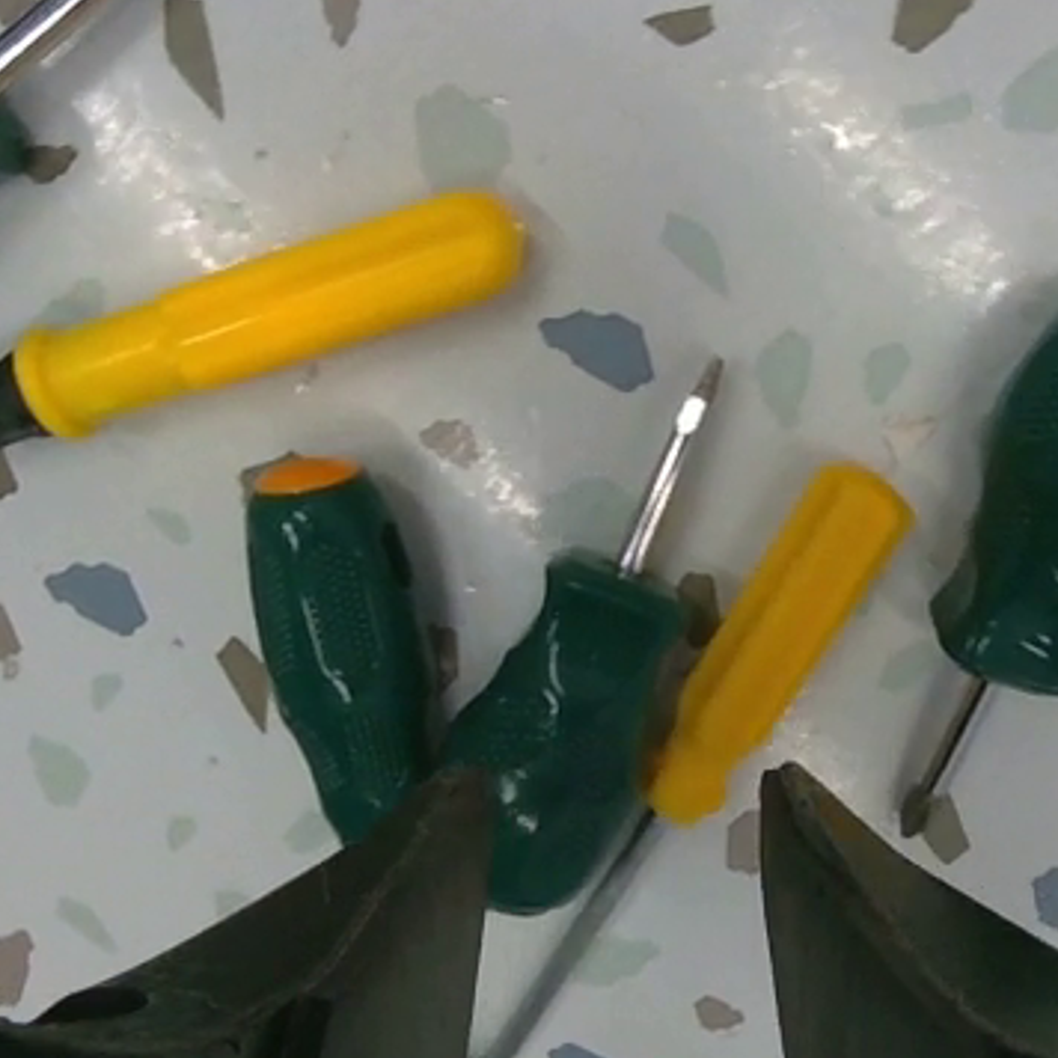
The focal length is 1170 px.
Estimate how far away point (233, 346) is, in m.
0.18
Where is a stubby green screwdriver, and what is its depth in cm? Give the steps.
Position in the image: (334, 658)
Edge pixels: (265, 664), (416, 621)
Size in pixels = sqrt((416 - 265)^2 + (664 - 621)^2) = 157 px
True size: about 2.5 cm
Depth = focal length * true size / size in pixels = 1170 * 2.5 / 157 = 18.6 cm
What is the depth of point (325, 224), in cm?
18.9
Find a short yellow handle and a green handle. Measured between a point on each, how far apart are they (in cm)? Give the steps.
Short yellow handle: at (780, 637), depth: about 18.9 cm
Green handle: at (563, 732), depth: about 18.8 cm
Gap in the image plane: about 3.8 cm
Depth gap = 18.9 - 18.8 = 0.1 cm
Straight-line distance = sqrt(gap in the image plane^2 + depth gap^2) = sqrt(3.8^2 + 0.1^2) = 3.8 cm
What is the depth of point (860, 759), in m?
0.21
